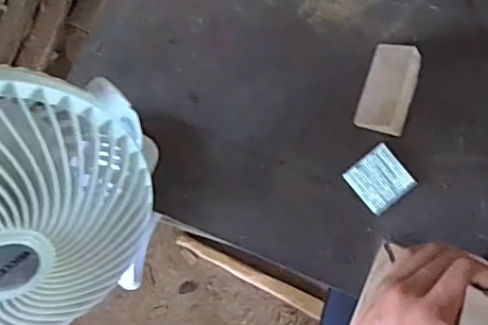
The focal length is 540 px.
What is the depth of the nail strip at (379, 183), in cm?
43.4
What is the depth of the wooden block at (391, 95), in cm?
43.7
